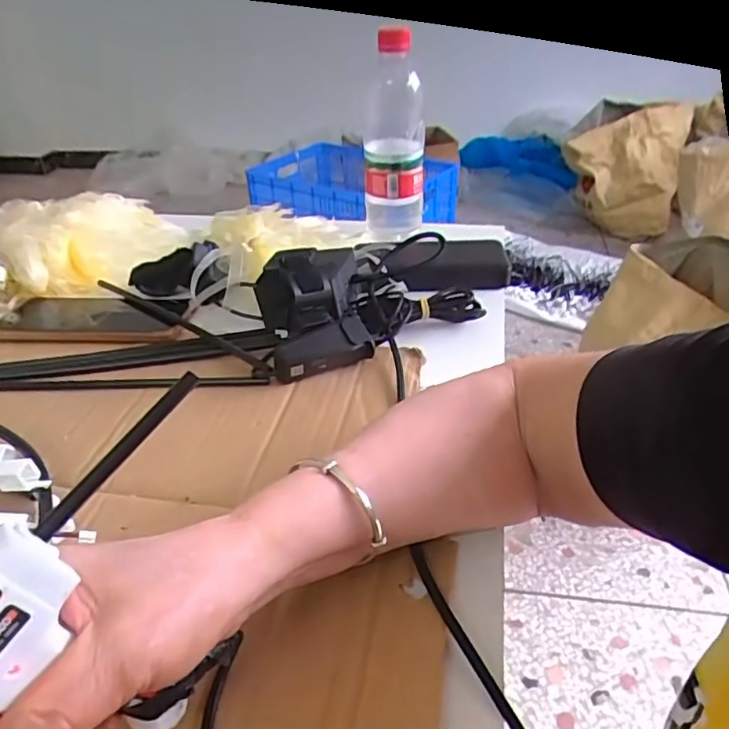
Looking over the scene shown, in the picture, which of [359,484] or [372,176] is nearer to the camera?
[359,484]

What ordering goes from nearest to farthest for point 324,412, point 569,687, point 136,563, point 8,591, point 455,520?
point 8,591
point 136,563
point 455,520
point 324,412
point 569,687

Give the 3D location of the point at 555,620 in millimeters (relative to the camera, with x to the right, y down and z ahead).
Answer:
(366, 491, 1146)

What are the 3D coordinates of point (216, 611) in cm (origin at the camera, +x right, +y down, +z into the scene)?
(-5.5, 9.2, 22.2)

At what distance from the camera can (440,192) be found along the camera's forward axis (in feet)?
7.230

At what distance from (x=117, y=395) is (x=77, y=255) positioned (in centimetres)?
25.0

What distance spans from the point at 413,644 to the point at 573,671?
0.941 meters

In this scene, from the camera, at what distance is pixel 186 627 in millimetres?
211

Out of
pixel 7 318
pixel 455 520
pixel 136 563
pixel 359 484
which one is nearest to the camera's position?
pixel 136 563

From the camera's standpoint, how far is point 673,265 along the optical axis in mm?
1426

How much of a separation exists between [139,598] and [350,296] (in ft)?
1.261

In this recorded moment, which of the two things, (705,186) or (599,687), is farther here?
(705,186)

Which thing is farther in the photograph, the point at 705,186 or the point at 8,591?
the point at 705,186

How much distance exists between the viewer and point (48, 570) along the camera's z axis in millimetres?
195

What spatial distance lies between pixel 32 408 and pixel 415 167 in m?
0.432

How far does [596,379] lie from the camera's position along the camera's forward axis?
1.014 ft

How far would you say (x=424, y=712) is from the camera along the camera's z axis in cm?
26.2

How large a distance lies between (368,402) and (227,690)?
21.6 centimetres

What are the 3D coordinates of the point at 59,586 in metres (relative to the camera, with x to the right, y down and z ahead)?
(-0.100, 0.073, 0.196)

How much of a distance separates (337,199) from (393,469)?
6.463 ft

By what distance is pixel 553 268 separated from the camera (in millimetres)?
2445

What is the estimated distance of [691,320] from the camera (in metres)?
1.359

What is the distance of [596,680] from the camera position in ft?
3.449
